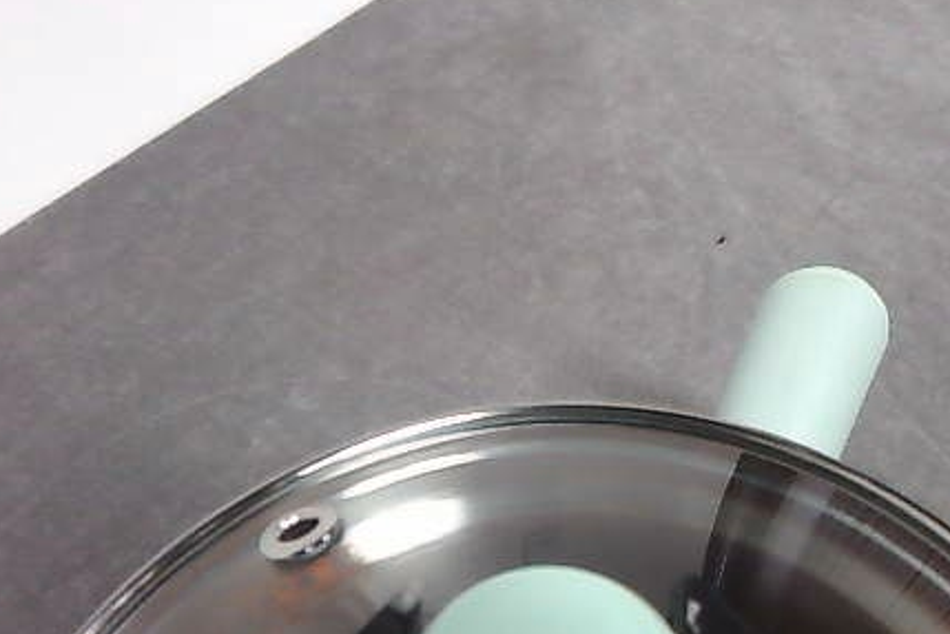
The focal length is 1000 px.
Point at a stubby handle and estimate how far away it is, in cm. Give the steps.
Pixel: (813, 344)
Opposite edges: (749, 330), (870, 379)
Span in pixels = √((870 − 749)² + (379 − 330)²) = 131 px
Physical span ≈ 2.9 cm
Distance from the camera = focal length × physical span / span in pixels = 1000 × 2.9 / 131 = 22.1 cm
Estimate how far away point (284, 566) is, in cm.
17.4
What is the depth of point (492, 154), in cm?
49.2
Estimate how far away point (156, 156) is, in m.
0.508
